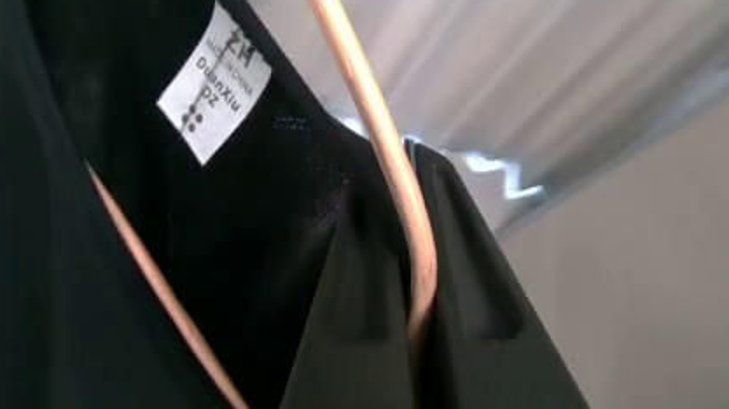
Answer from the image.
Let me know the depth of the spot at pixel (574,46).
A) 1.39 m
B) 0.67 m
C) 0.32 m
A) 1.39 m

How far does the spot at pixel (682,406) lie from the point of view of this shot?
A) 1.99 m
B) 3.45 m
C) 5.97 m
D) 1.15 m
D) 1.15 m

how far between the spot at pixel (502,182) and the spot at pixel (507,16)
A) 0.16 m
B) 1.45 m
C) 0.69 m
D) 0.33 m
C) 0.69 m

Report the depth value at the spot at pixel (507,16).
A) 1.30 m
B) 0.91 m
A) 1.30 m

